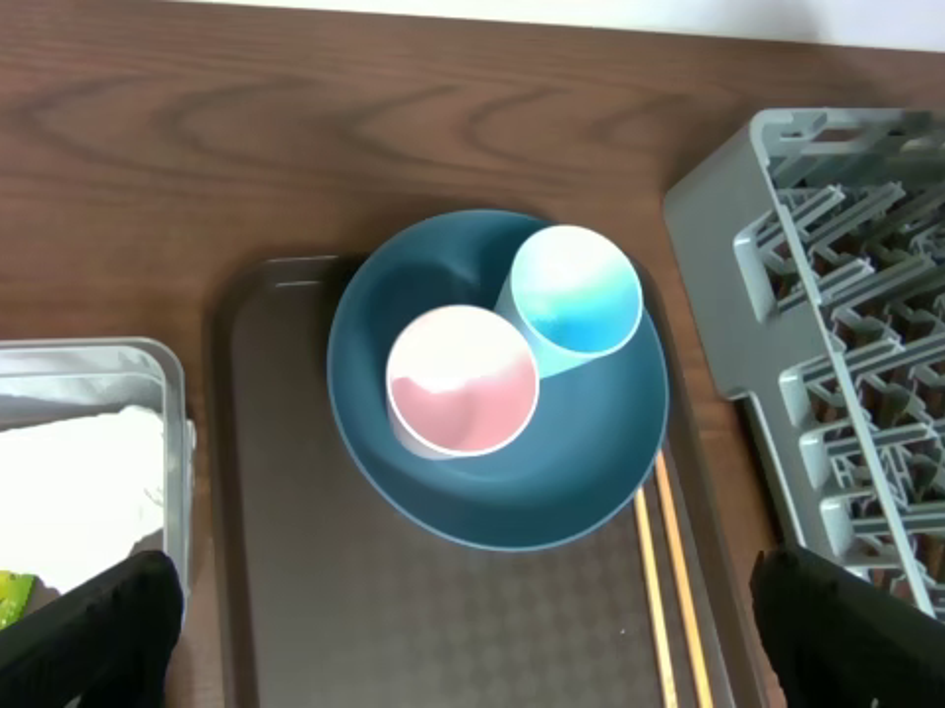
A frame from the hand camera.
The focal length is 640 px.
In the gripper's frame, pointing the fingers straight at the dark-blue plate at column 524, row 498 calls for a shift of 1.3 in right and 6.9 in down.
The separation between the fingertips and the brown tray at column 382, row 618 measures 11.2 in.
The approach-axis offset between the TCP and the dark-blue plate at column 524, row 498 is 9.3 in.
